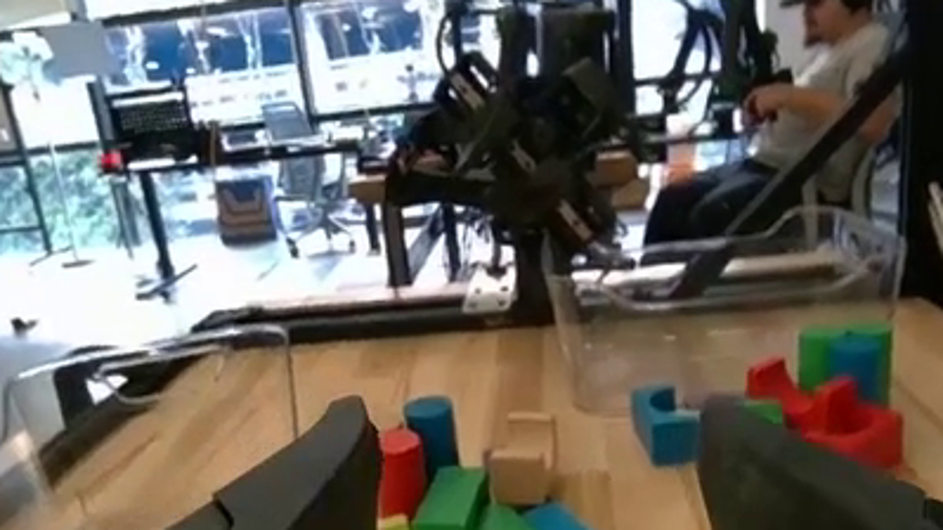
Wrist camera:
**Question:** Suppose you drive the end effector forward by 20cm. Would you still come up short of the red cylinder? (Y/N)
**Answer:** Y

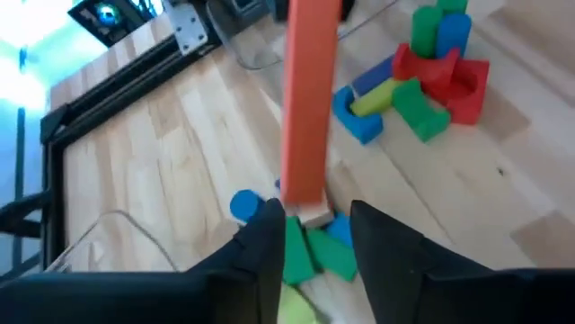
**Question:** Suppose you drive the end effector forward by 10cm. Would you still come up short of the green block near (428, 121)? (Y/N)
**Answer:** Y

